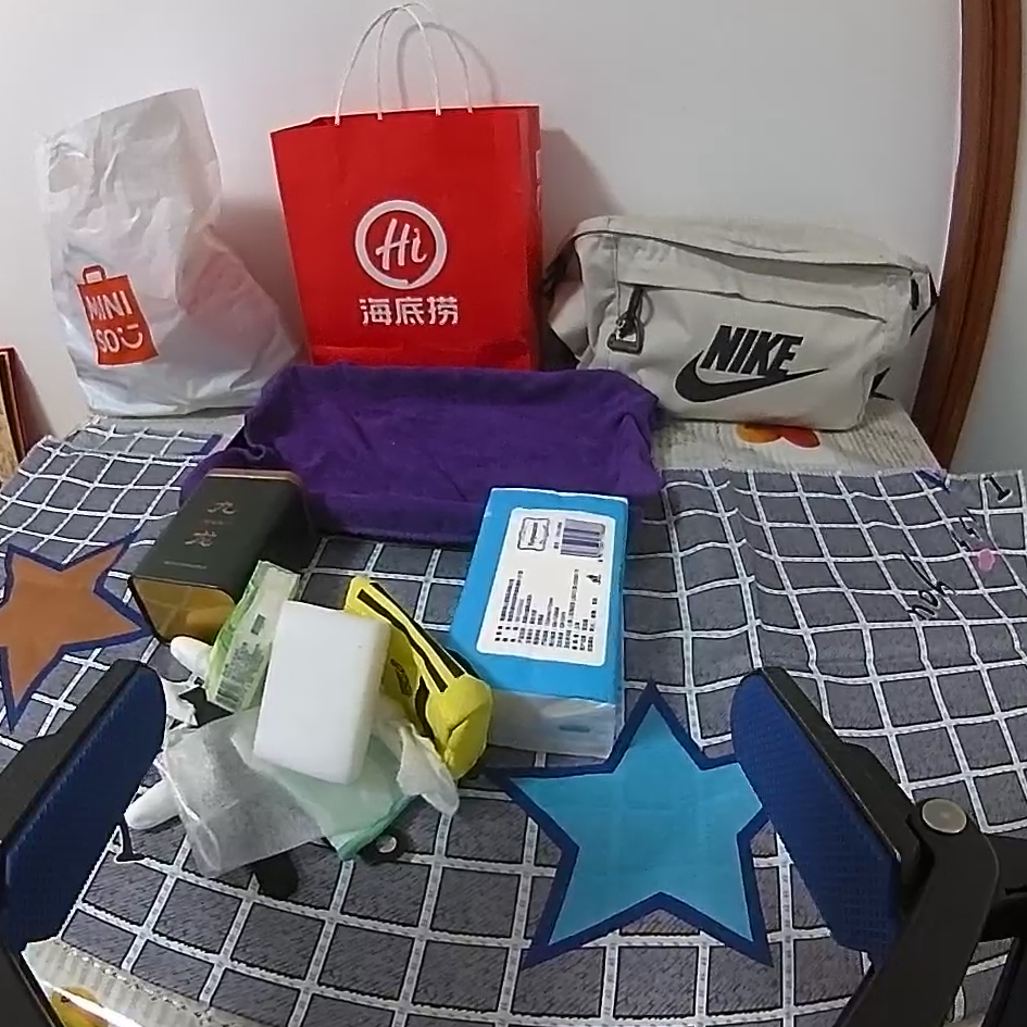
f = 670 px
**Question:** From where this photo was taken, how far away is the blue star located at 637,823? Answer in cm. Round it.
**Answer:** It's 29 centimetres away.

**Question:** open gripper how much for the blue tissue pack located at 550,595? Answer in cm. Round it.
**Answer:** Best guess: 9 centimetres.

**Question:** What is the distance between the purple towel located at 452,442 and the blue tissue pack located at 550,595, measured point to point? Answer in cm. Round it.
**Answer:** Somewhere around 25 centimetres.

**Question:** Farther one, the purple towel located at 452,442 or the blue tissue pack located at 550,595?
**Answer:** It's the purple towel.

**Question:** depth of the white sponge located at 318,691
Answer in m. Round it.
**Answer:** Approximately 0.29 metres.

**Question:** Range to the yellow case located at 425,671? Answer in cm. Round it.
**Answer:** Around 30 centimetres.

